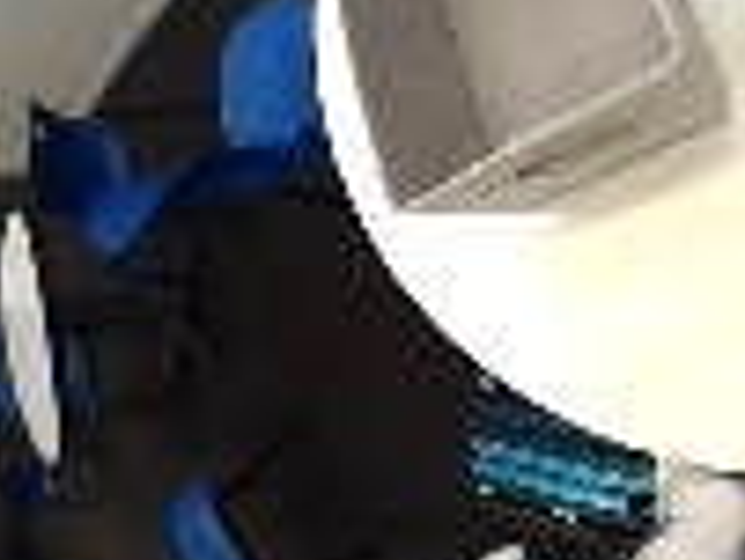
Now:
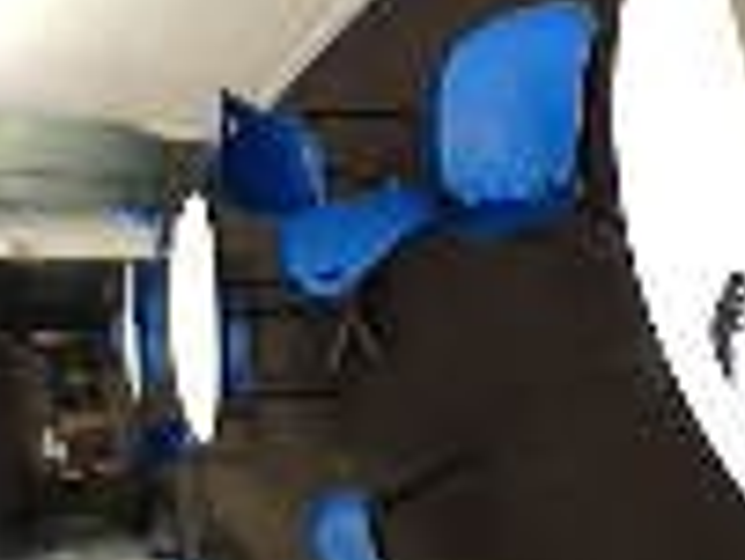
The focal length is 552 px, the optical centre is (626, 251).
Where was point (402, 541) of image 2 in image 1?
[251, 526]
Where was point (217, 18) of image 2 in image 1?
[29, 35]
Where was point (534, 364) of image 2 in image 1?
[347, 330]
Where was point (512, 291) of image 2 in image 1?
[319, 263]
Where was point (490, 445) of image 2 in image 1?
[321, 419]
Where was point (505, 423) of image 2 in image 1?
[330, 393]
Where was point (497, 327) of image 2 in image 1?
[310, 301]
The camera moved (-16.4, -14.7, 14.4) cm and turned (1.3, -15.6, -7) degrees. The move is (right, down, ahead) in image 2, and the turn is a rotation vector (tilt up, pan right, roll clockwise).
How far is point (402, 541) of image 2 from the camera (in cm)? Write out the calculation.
Match in image 1: (251, 526)
Lens distortion: too large to triangulate
Depth ~ 215.6 cm
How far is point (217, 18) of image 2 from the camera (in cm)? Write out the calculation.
Match in image 1: (29, 35)
Lens distortion: too large to triangulate
Depth ~ 239.9 cm
